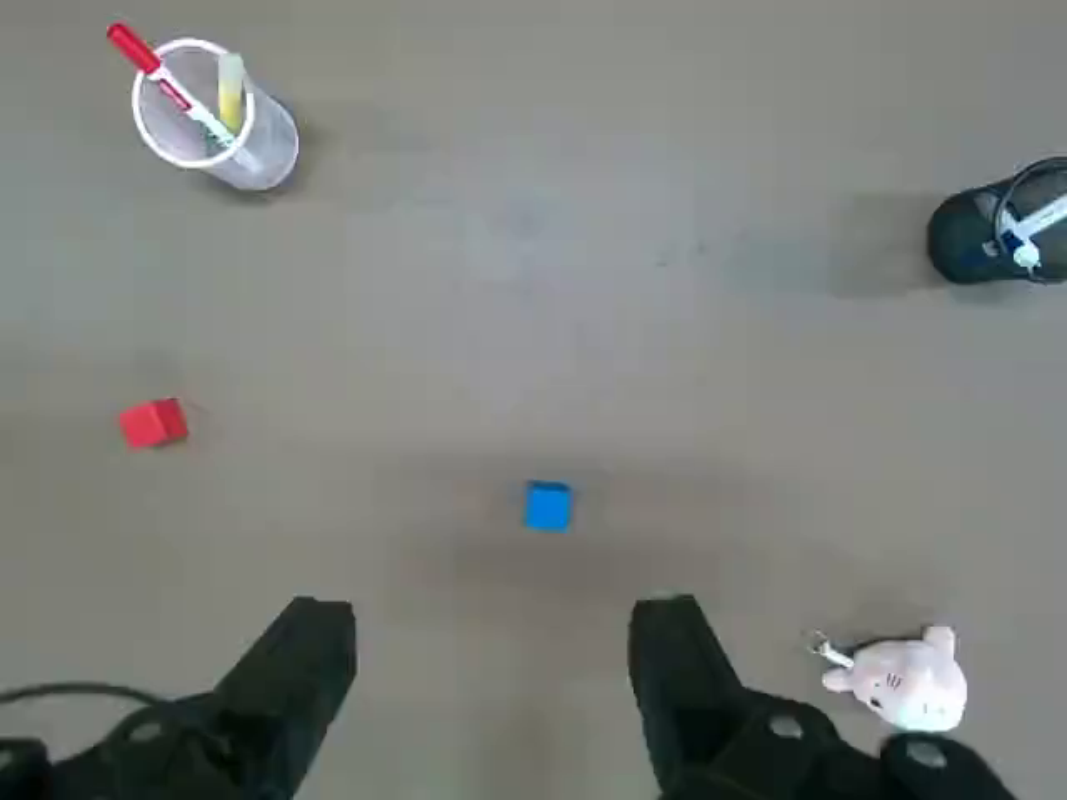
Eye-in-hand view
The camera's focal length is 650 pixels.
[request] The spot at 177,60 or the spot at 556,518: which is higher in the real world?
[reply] It's the spot at 177,60.
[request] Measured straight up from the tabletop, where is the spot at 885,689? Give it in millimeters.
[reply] Its height is 45 mm.
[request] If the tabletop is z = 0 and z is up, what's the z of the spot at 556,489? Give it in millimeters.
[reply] It's 28 mm up.
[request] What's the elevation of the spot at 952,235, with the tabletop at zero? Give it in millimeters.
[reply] It's 30 mm up.
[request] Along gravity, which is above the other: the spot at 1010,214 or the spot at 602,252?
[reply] It's the spot at 1010,214.
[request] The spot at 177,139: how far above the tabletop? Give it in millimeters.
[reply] Its height is 72 mm.
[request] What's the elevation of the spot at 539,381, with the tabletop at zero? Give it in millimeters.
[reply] Its height is 0 mm.
